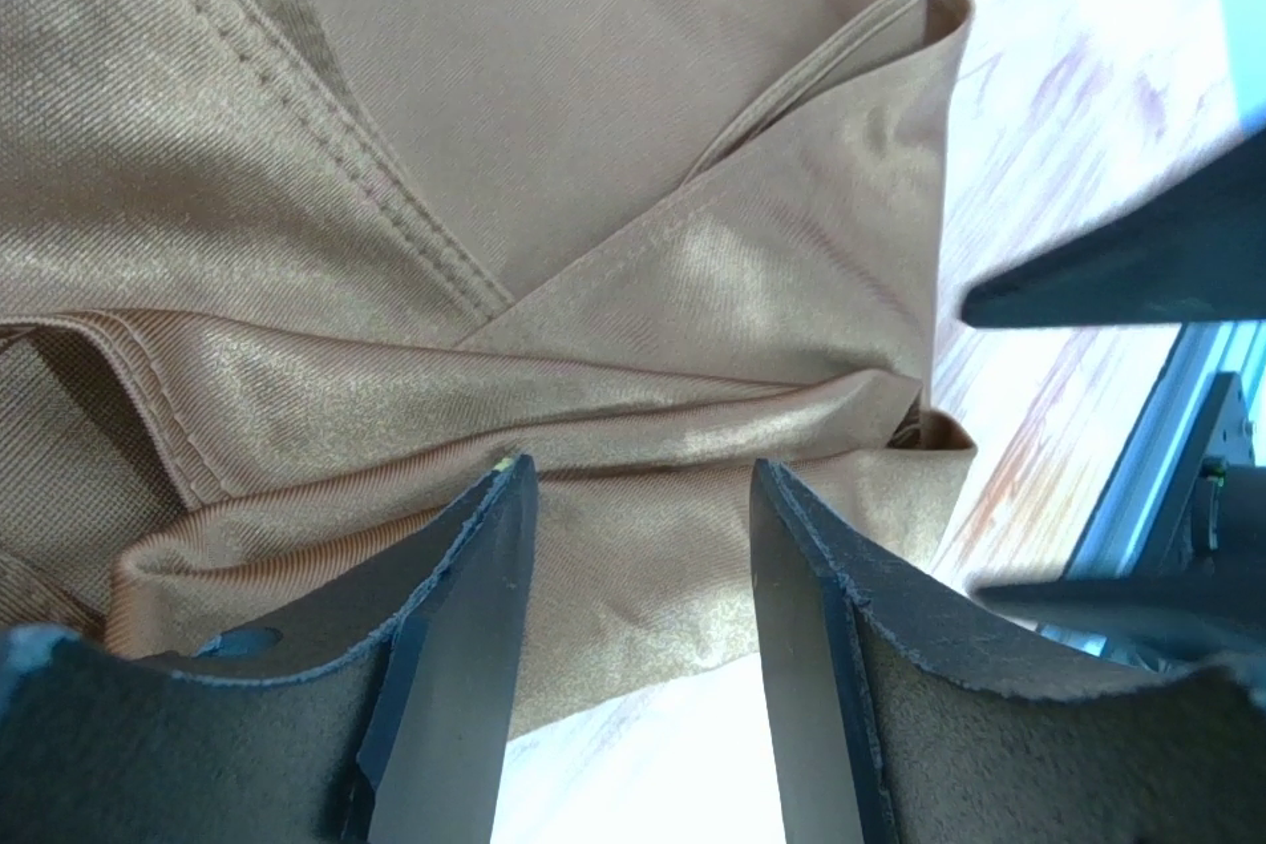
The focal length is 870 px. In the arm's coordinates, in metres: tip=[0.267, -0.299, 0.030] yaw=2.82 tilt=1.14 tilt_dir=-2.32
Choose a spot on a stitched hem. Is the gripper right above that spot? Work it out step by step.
Stitched hem: pixel (300, 128)
Where the gripper would land: (566, 480)
Gap right in the picture: about -0.055 m
Gap up in the picture: about 0.053 m
Picture right, in the arm's axes = (cos(yaw), sin(yaw)) = (cos(2.82), sin(2.82)) = (-0.949, 0.316)
Picture up, in the arm's axes = (-sin(yaw), cos(yaw)) = (-0.316, -0.949)
Move = gap right * picture right + gap up * picture up = -0.055 * (-0.949, 0.316) + 0.053 * (-0.316, -0.949) = (0.035, -0.068) m
Goal = tip + move = (0.267, -0.299) + (0.035, -0.068) = (0.302, -0.367) m
Distance to move = sqrt(0.035^2 + (-0.068)^2) = 0.076 m
Lined up (within 0.02 m)? 0.076 >= 0.02, so no
